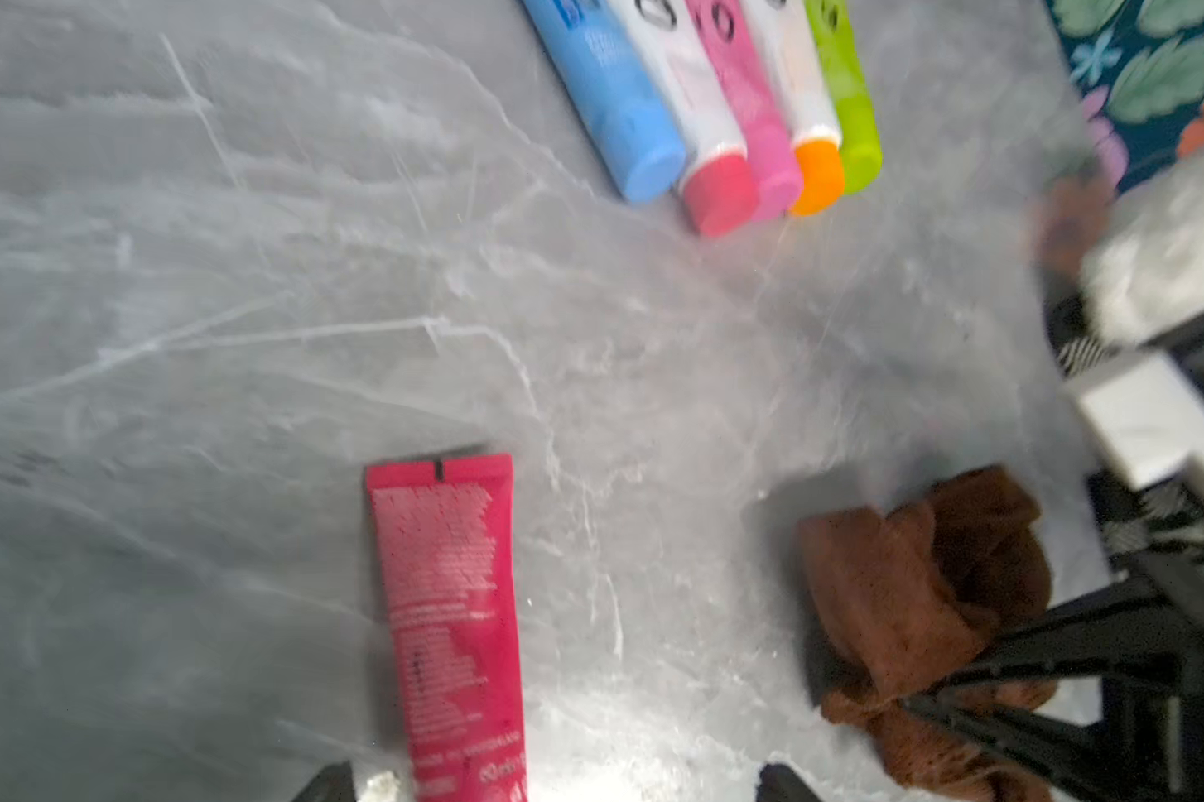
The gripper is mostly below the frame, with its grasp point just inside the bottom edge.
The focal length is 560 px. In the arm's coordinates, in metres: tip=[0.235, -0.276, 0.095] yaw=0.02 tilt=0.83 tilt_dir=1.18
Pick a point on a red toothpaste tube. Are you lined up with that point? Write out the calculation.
Red toothpaste tube: at (440, 504)
Going straight down, the gripper lands at: (479, 738)
Gap right in the picture ≈ -0.013 m
Gap up in the picture ≈ 0.060 m
Picture right, in the arm's axes = (cos(yaw), sin(yaw)) = (cos(0.02), sin(0.02)) = (1.000, 0.020)
Picture up, in the arm's axes = (-sin(yaw), cos(yaw)) = (-0.020, 1.000)
Move = gap right × picture right + gap up × picture up = -0.013 × (1.000, 0.020) + 0.060 × (-0.020, 1.000) = (-0.014, 0.060) m
New position = tip + move = (0.235, -0.276) + (-0.014, 0.060) = (0.221, -0.216) m
Distance to move = √((-0.014)² + 0.060²) = 0.062 m
Lined up (within 0.02 m)? 0.062 ≥ 0.02, so no
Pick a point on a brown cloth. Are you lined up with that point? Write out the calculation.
Brown cloth: at (931, 576)
Going straight down, the gripper lands at: (479, 738)
Gap right in the picture ≈ 0.159 m
Gap up in the picture ≈ 0.044 m
Picture right, in the arm's axes = (cos(yaw), sin(yaw)) = (cos(0.02), sin(0.02)) = (1.000, 0.020)
Picture up, in the arm's axes = (-sin(yaw), cos(yaw)) = (-0.020, 1.000)
Move = gap right × picture right + gap up × picture up = 0.159 × (1.000, 0.020) + 0.044 × (-0.020, 1.000) = (0.158, 0.047) m
New position = tip + move = (0.235, -0.276) + (0.158, 0.047) = (0.393, -0.229) m
Distance to move = √(0.158² + 0.047²) = 0.165 m
Lined up (within 0.02 m)? 0.165 ≥ 0.02, so no
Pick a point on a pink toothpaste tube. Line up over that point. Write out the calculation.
Pink toothpaste tube: at (749, 100)
Going straight down, the gripper lands at: (479, 738)
Gap right in the picture ≈ 0.109 m
Gap up in the picture ≈ 0.239 m
Picture right, in the arm's axes = (cos(yaw), sin(yaw)) = (cos(0.02), sin(0.02)) = (1.000, 0.020)
Picture up, in the arm's axes = (-sin(yaw), cos(yaw)) = (-0.020, 1.000)
Move = gap right × picture right + gap up × picture up = 0.109 × (1.000, 0.020) + 0.239 × (-0.020, 1.000) = (0.104, 0.241) m
New position = tip + move = (0.235, -0.276) + (0.104, 0.241) = (0.339, -0.035) m
Distance to move = √(0.104² + 0.241²) = 0.262 m
Lined up to begin with (within 0.02 m)? 0.262 ≥ 0.02, so no
